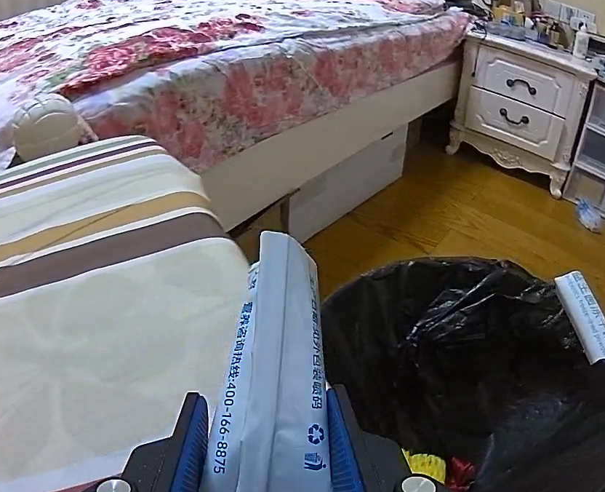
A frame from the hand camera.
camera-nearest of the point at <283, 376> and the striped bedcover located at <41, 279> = point at <283, 376>
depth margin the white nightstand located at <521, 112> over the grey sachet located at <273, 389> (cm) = 145.0
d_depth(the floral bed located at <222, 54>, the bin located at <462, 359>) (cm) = 40.4
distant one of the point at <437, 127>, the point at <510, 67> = point at <437, 127>
